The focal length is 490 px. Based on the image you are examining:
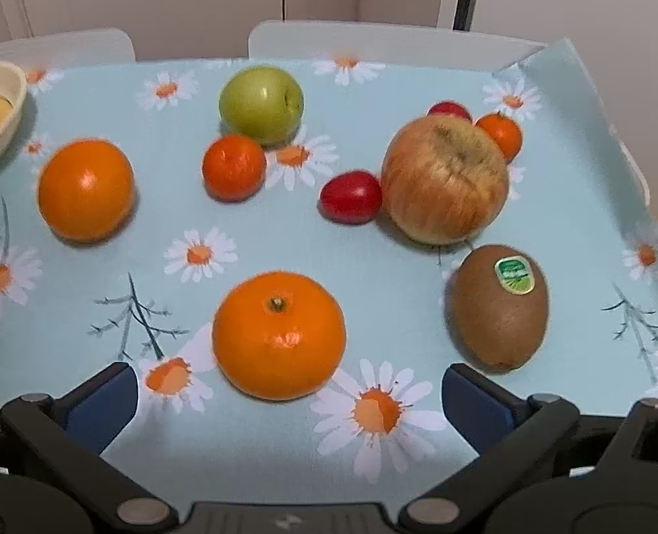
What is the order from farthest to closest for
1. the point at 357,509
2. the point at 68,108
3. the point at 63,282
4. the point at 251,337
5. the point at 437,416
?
the point at 68,108 > the point at 63,282 > the point at 437,416 > the point at 251,337 > the point at 357,509

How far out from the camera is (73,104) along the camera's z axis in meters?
0.355

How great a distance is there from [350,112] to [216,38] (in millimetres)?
1074

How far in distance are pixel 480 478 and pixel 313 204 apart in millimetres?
244

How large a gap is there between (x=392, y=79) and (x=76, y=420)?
1.205 ft

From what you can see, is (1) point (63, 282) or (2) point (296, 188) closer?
(1) point (63, 282)

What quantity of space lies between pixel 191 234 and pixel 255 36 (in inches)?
8.03

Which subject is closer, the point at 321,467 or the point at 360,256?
the point at 321,467

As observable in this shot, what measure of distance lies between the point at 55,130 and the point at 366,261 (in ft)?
0.864

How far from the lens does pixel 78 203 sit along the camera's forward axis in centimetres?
24.0

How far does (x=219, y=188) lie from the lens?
283mm

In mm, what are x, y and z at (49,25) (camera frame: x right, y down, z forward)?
(-797, -703, 1142)

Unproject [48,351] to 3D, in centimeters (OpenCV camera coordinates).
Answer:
(-14.4, 4.5, 22.3)

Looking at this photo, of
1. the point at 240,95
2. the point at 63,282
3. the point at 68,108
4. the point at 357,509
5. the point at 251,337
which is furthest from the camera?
the point at 68,108

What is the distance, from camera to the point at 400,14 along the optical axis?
0.629 metres

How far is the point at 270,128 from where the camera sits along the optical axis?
305 millimetres

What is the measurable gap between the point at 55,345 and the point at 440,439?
196 mm

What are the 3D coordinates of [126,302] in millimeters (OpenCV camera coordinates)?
(-106, 19, 246)

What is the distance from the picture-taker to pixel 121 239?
27.2 centimetres

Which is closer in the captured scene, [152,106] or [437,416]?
[437,416]

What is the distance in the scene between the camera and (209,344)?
0.235 m

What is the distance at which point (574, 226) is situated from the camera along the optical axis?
0.985 feet

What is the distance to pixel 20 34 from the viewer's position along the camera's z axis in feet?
3.728
